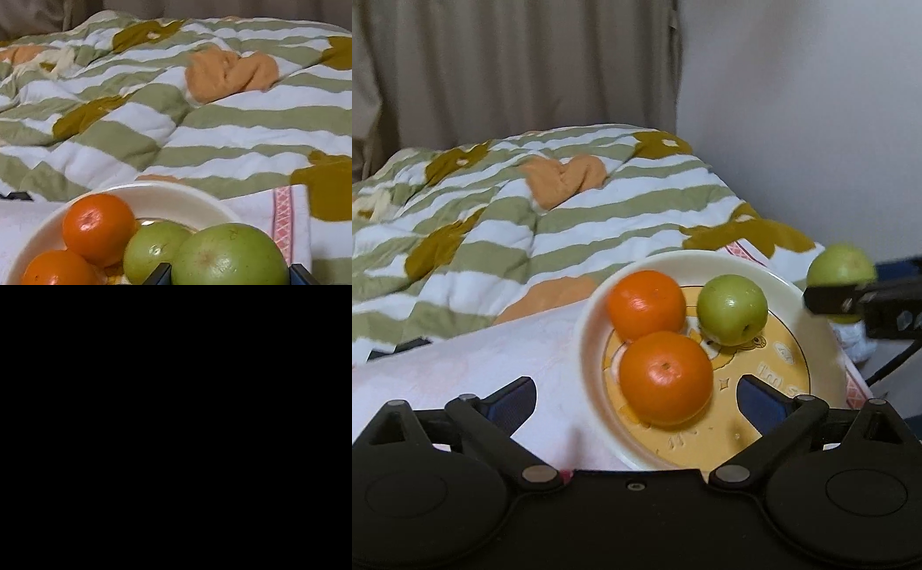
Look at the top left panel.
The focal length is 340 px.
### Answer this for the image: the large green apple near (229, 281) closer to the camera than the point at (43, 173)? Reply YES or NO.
YES

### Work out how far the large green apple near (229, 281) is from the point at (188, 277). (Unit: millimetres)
16 mm

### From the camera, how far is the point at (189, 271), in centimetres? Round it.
12 cm

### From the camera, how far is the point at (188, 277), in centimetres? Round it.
12 cm

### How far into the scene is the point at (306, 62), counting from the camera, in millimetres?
812 mm

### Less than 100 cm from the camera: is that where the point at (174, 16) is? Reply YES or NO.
NO

